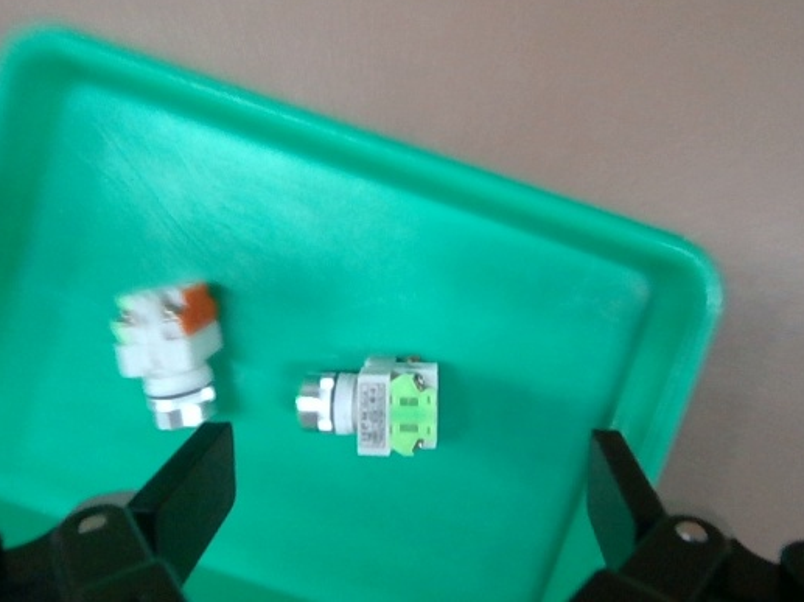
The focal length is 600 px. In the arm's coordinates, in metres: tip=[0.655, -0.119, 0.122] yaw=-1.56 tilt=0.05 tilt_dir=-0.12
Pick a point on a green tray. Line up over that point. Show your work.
Green tray: pixel (122, 170)
Where the gripper would land: (425, 367)
Offset right in the image: about -0.142 m
Offset up in the image: about 0.091 m
Image right, in the arm's axes = (cos(yaw), sin(yaw)) = (cos(-1.56), sin(-1.56)) = (0.011, -1.000)
Image up, in the arm's axes = (-sin(yaw), cos(yaw)) = (1.000, 0.011)
Move = offset right * image right + offset up * image up = -0.142 * (0.011, -1.000) + 0.091 * (1.000, 0.011) = (0.089, 0.143) m
Goal = tip + move = (0.655, -0.119) + (0.089, 0.143) = (0.744, 0.024) m
Distance to move = sqrt(0.089^2 + 0.143^2) = 0.168 m
Already lined up (within 0.02 m)? 0.168 >= 0.02, so no
